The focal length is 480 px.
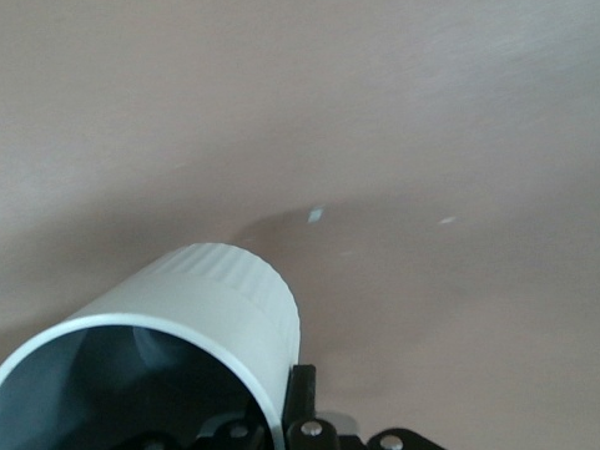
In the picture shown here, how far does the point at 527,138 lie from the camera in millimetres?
238

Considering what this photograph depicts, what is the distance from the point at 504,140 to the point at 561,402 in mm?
148

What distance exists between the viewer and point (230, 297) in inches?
5.61

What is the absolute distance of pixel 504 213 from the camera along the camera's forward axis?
24.6 cm

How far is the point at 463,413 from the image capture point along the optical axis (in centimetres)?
26.5

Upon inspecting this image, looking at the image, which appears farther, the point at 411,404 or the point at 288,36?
the point at 411,404

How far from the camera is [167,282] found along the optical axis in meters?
0.141

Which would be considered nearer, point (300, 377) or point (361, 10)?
point (300, 377)

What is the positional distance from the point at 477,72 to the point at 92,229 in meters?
0.215

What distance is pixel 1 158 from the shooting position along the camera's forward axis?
0.257 meters

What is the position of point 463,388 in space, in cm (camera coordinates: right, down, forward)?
(9.0, 9.0, 26.3)

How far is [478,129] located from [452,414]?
15.6 cm

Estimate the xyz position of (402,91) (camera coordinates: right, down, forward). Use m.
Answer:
(0.051, -0.067, 0.239)

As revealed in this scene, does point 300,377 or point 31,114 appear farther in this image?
point 31,114

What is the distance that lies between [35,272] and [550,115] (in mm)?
283

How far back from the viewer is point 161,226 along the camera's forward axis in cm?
25.8

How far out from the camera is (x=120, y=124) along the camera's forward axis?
25.0cm

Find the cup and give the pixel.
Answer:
(185,344)
